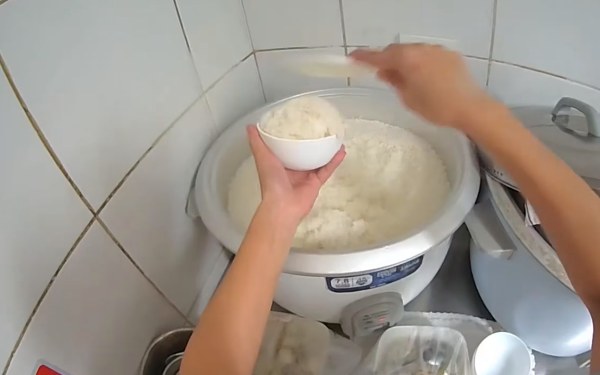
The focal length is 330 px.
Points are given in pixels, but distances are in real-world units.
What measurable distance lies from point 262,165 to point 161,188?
233 millimetres

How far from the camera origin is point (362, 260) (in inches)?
14.64

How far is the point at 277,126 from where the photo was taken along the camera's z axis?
36.6cm

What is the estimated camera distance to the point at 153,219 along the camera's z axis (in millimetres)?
489

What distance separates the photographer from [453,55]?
0.25 meters

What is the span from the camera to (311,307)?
20.15 inches

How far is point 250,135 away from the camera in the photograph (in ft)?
1.27

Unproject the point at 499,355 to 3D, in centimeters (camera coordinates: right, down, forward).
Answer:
(34.2, 27.3, 42.3)

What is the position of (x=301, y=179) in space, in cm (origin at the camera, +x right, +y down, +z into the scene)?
(0.2, -1.0, 40.5)

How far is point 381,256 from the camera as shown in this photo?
36.8cm

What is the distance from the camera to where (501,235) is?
0.40m

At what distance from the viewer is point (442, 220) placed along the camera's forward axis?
0.38 m

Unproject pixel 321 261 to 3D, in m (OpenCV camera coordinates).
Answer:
(0.026, 0.088, 0.384)
